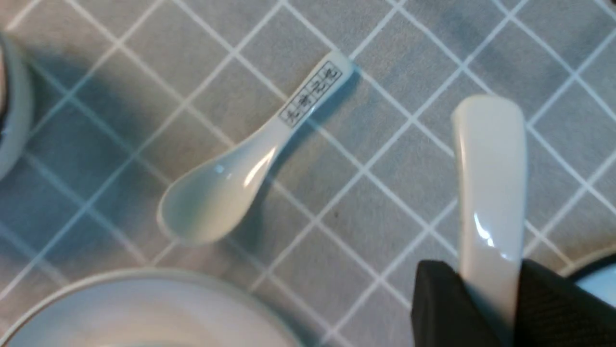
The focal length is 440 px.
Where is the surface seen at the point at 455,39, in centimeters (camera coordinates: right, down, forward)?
(7.5, -7.7, 23.8)

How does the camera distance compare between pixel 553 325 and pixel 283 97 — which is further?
pixel 283 97

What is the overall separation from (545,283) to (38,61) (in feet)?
0.85

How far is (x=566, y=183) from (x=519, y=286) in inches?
6.59

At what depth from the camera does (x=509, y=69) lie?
0.24 meters

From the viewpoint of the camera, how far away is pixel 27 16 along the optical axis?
0.773ft

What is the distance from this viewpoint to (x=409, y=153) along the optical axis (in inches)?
9.37

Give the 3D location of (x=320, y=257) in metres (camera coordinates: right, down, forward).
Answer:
(0.002, 0.041, 0.238)

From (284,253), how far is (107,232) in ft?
0.31

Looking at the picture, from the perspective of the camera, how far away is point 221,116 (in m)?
0.24

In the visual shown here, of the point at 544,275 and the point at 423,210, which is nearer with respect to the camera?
the point at 544,275

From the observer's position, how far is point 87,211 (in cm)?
23.6

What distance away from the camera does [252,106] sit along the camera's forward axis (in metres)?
0.24

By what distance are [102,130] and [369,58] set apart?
0.489 feet

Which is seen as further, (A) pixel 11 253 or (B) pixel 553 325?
(A) pixel 11 253

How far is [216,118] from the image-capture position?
0.24 metres

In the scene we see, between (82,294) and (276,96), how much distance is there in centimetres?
14.0

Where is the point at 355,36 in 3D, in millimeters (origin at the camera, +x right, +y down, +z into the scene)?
(21, -79, 237)

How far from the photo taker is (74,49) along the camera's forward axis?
236 mm

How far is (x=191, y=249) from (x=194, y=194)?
0.03m

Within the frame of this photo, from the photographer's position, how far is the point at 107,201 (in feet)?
0.77
